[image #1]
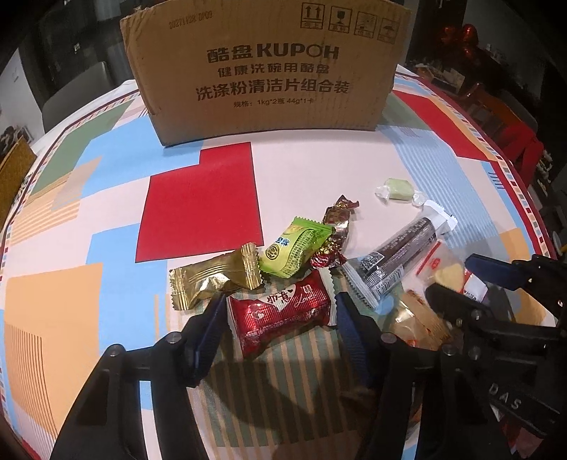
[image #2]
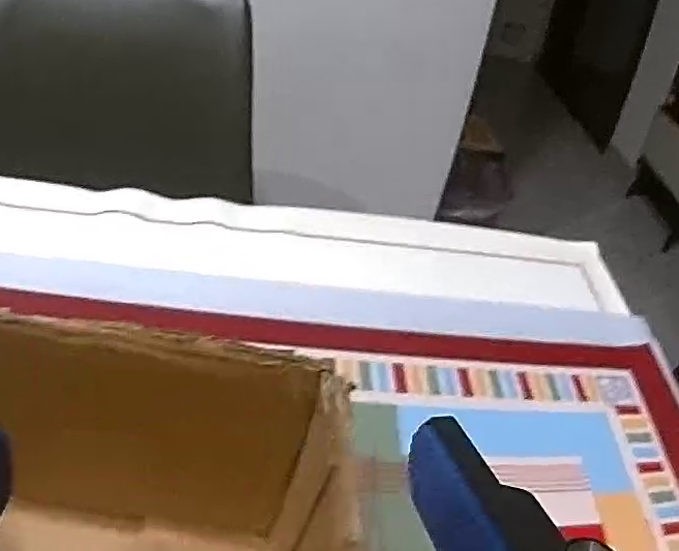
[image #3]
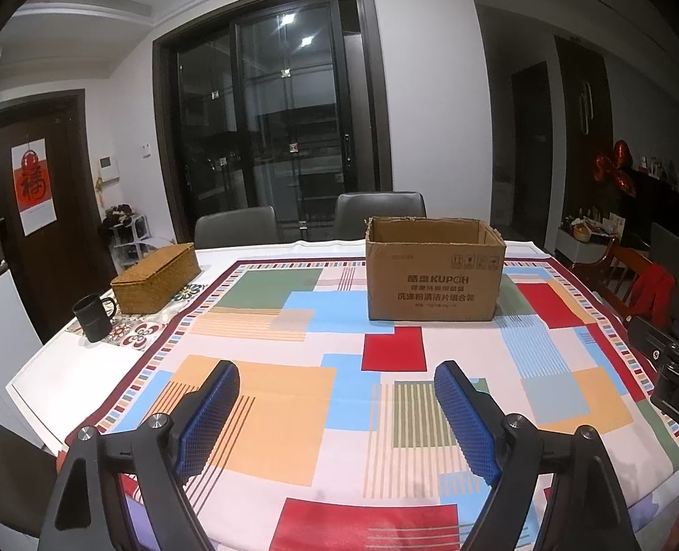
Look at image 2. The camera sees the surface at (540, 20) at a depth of 3112 mm.
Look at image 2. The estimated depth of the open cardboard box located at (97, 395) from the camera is 227 mm.
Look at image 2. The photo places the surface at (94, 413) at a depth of 234 mm.
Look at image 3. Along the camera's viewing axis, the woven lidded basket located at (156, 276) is 586 mm out.
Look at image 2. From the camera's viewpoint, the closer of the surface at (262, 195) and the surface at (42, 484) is the surface at (42, 484).
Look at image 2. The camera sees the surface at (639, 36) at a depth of 2315 mm.
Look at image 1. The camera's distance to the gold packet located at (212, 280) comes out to 121 mm.
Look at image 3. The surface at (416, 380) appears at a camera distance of 357 mm.
